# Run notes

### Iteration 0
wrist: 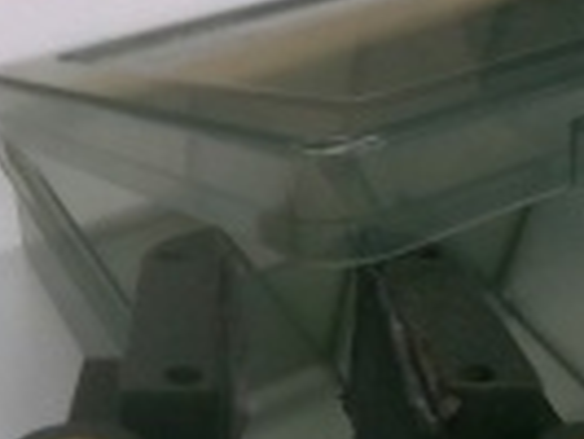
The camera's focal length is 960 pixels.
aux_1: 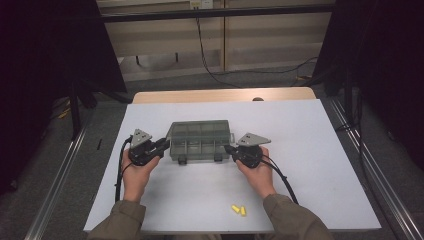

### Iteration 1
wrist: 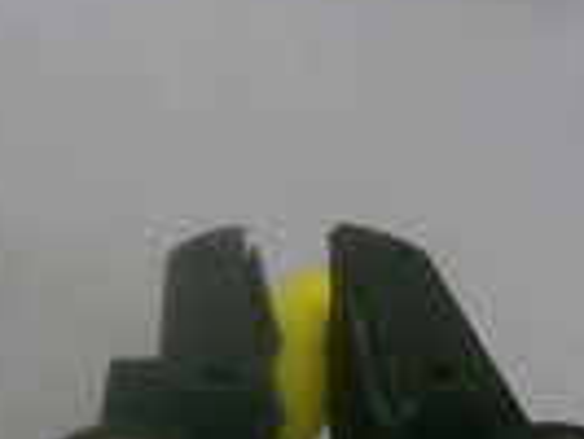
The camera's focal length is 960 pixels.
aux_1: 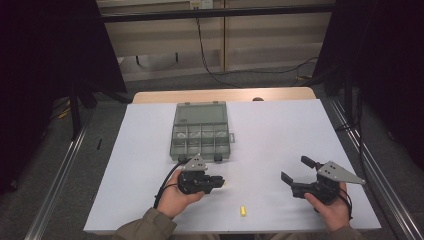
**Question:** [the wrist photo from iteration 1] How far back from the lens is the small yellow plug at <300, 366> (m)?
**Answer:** 0.095 m

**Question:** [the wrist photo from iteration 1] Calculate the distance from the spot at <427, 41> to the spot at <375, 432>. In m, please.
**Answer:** 0.162 m

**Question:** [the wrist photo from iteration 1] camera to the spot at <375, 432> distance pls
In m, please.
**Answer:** 0.080 m

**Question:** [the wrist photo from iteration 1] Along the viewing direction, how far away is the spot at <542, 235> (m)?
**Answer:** 0.199 m

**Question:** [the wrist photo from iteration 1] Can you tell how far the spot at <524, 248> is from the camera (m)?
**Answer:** 0.196 m

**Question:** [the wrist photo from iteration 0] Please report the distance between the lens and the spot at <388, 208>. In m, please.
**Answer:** 0.091 m

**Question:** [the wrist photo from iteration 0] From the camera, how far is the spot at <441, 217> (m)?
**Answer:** 0.093 m

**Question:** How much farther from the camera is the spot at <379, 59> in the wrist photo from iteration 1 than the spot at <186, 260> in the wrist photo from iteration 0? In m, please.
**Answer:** 0.121 m

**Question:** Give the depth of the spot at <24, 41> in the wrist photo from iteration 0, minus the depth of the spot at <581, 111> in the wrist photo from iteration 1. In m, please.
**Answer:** 0.059 m

